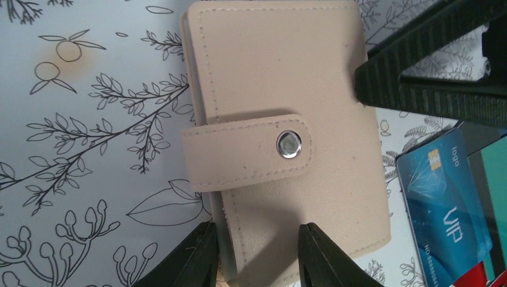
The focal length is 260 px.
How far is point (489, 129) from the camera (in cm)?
16.7
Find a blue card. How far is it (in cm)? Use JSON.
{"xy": [449, 228], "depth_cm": 15.2}
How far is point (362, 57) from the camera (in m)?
0.106
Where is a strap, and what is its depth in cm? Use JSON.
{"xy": [235, 158], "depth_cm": 8.4}
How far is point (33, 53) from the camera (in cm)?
7.8
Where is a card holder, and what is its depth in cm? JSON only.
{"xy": [282, 143], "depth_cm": 8.8}
